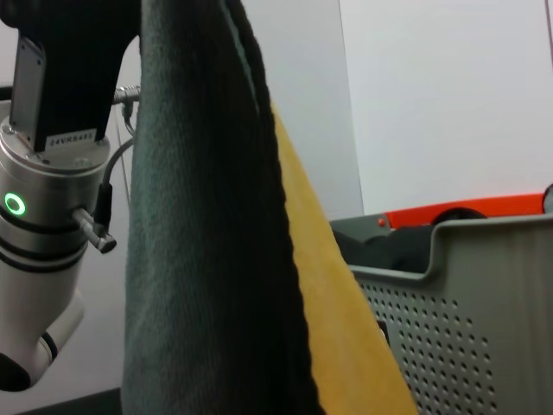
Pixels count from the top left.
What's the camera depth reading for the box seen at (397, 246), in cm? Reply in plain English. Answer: The range from the camera to the box seen at (397, 246) is 43.3 cm.
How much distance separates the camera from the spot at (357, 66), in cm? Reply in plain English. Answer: In camera coordinates, the spot at (357, 66) has a depth of 87.1 cm.
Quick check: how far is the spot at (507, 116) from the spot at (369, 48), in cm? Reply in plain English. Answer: The estimated distance from the spot at (369, 48) to the spot at (507, 116) is 28.3 cm.
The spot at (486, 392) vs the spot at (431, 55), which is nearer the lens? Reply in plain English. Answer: The nearer to the camera, of the spot at (486, 392) and the spot at (431, 55), is the spot at (486, 392).
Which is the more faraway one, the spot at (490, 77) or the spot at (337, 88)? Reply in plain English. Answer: Of the spot at (490, 77) and the spot at (337, 88), the one farther from the camera is the spot at (337, 88).
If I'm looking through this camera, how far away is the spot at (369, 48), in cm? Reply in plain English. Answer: From the viewpoint of this photo, the spot at (369, 48) is 84.3 cm away.
